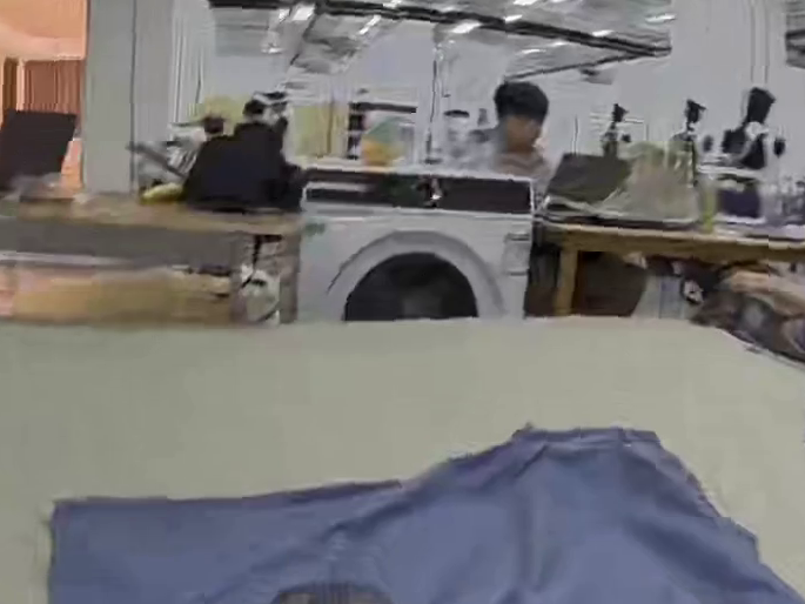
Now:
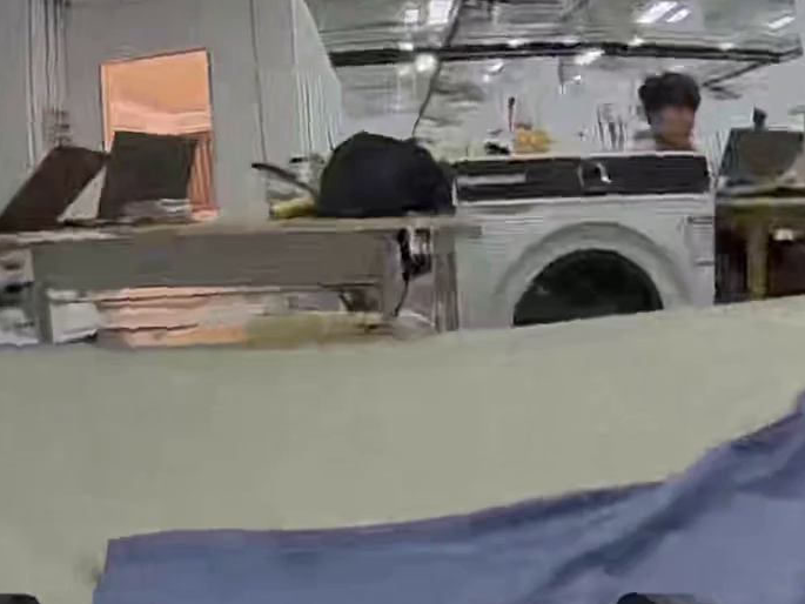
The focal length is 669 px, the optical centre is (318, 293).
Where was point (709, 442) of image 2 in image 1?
[442, 455]
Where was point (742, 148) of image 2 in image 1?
[570, 173]
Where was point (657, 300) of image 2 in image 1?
[473, 299]
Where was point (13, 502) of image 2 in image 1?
out of view
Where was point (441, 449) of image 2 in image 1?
[265, 442]
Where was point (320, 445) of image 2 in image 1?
[181, 434]
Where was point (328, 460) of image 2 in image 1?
[188, 446]
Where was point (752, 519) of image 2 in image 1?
[454, 514]
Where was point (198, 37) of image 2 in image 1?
out of view
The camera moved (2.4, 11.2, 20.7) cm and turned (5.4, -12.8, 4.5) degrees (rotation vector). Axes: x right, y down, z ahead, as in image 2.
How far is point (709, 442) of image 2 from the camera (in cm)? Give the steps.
In image 1: (442, 455)
Lens distortion: too large to triangulate
Estimated depth ≈ 44.5 cm
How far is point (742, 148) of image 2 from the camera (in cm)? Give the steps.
In image 1: (570, 173)
Lens distortion: too large to triangulate
Estimated depth ≈ 156.8 cm
